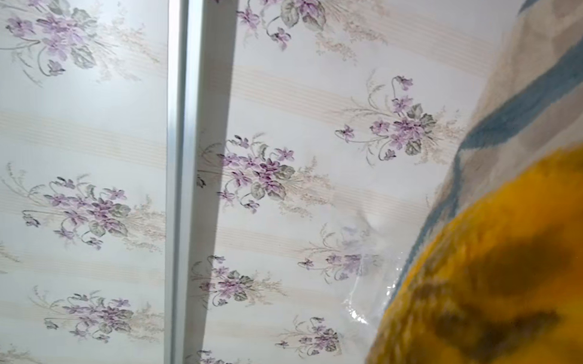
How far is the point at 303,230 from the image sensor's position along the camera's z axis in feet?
2.016

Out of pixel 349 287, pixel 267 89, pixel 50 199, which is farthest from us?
pixel 349 287

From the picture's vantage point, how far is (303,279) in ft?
2.203

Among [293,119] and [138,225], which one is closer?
[293,119]

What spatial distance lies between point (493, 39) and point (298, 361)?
0.643m

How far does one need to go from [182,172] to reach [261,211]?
0.128 metres

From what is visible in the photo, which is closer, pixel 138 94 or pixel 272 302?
pixel 138 94

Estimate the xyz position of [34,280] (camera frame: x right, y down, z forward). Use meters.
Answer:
(-0.368, 0.140, 0.688)

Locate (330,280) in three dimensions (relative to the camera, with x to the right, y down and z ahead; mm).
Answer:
(70, 155, 670)

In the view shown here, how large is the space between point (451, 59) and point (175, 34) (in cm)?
29.8

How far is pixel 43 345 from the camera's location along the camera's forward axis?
2.518ft

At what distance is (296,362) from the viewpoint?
2.613 feet

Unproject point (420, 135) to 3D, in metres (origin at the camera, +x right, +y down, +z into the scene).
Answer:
(0.174, -0.057, 0.517)

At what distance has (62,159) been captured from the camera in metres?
0.574

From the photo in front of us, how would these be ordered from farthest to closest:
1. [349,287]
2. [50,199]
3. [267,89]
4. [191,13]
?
1. [349,287]
2. [50,199]
3. [267,89]
4. [191,13]

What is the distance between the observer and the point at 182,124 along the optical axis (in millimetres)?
480

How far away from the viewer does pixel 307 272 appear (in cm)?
66.2

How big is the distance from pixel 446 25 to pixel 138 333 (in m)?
0.672

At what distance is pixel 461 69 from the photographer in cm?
46.7

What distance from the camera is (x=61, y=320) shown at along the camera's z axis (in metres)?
0.736

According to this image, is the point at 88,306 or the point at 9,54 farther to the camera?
the point at 88,306

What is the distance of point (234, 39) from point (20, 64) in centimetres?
22.7

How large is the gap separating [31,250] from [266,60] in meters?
0.432
